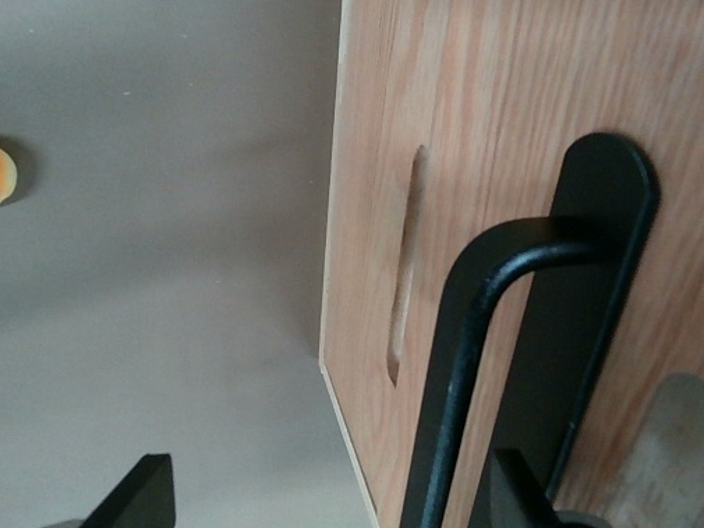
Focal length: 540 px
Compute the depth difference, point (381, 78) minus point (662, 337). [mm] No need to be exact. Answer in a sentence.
From the viewpoint, point (381, 78) is farther than point (662, 337) by approximately 165 mm.
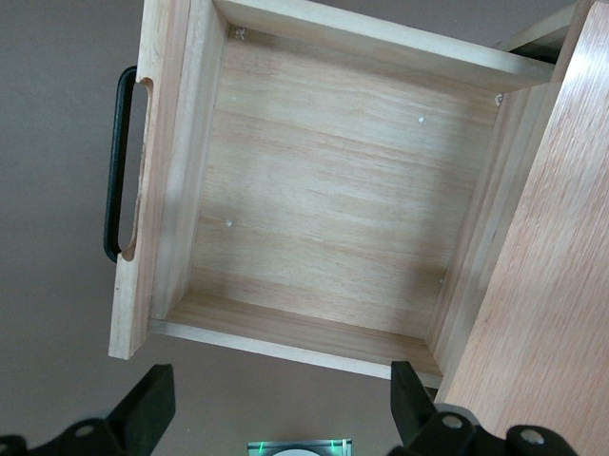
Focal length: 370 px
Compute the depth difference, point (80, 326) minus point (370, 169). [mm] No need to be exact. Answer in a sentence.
From the viewpoint, point (80, 326) is farther than point (370, 169) by approximately 272 mm.
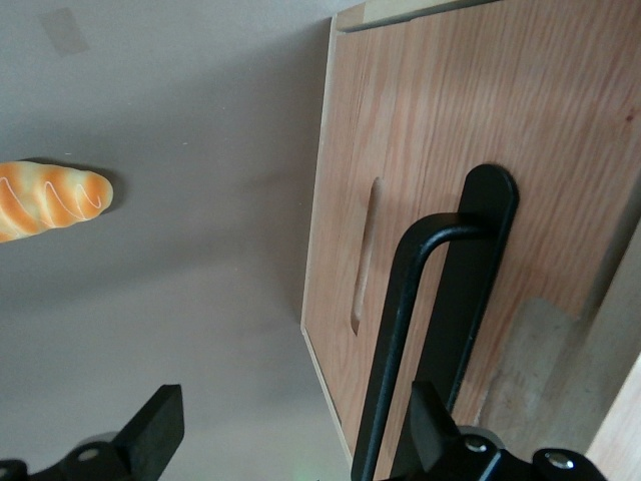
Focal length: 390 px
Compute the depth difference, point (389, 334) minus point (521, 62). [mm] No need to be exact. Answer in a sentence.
From the viewpoint, point (389, 334) is farther than point (521, 62) by approximately 25 mm.
